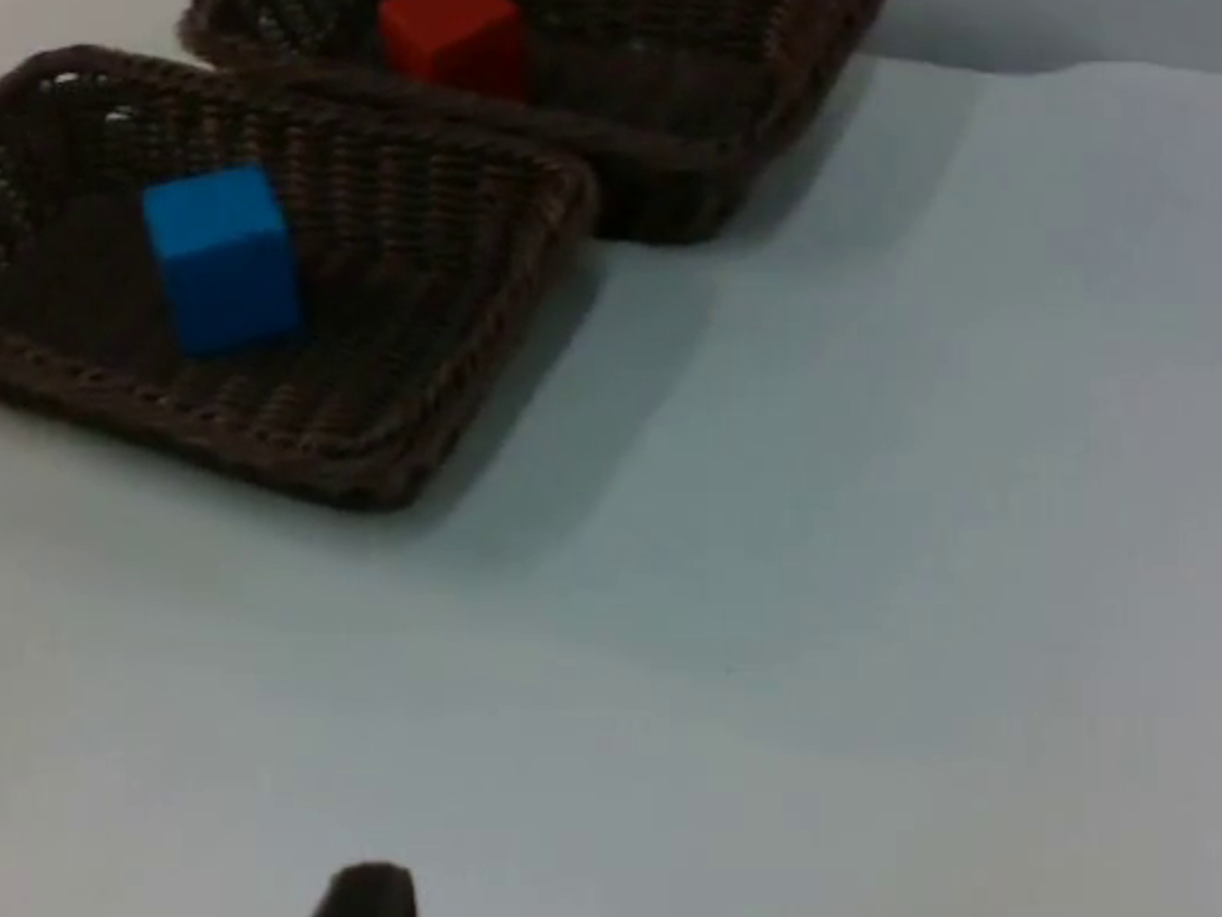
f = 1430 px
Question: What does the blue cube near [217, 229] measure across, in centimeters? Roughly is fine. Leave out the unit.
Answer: 5

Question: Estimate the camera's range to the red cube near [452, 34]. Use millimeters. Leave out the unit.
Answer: 637

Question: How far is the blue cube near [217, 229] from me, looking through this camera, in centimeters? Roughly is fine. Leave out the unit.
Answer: 56

